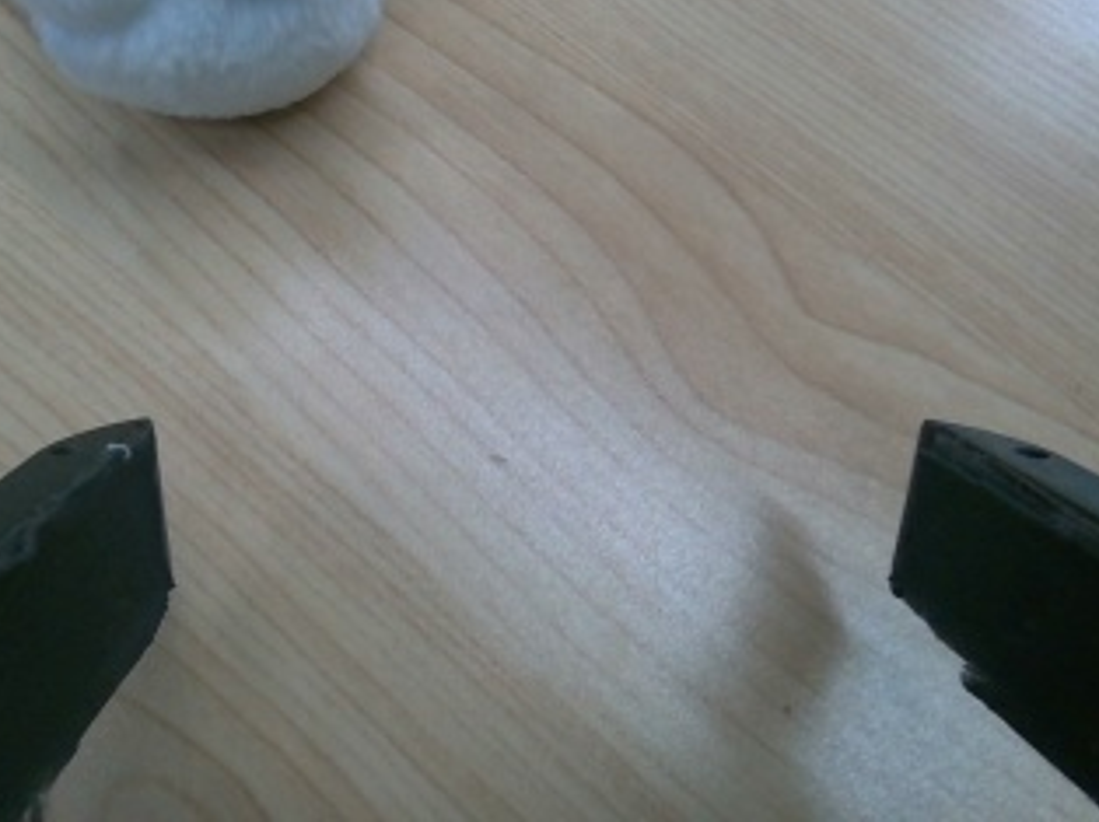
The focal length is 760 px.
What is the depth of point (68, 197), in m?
0.13
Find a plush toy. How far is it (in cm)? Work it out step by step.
Pixel: (180, 47)
Edge pixels: (47, 50), (358, 50)
Size in the image = 358 - 47 = 311 px
Real size ≈ 4.6 cm
Distance = focal length * real size / size in the image = 760 * 4.6 / 311 = 11.2 cm
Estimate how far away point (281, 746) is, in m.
0.10
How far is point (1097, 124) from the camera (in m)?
0.14
